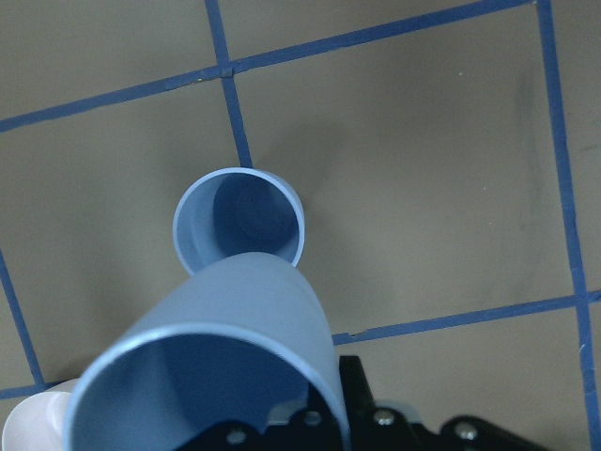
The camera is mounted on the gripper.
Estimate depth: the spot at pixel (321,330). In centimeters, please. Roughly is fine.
about 15 centimeters
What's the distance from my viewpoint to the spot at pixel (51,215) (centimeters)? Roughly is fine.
about 38 centimeters
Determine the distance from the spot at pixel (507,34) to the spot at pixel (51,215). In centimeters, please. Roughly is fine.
about 39 centimeters
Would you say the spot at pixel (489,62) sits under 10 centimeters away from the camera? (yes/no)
no
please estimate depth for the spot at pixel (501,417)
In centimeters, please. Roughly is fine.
about 37 centimeters
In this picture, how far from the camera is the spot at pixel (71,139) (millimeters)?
about 363 millimeters
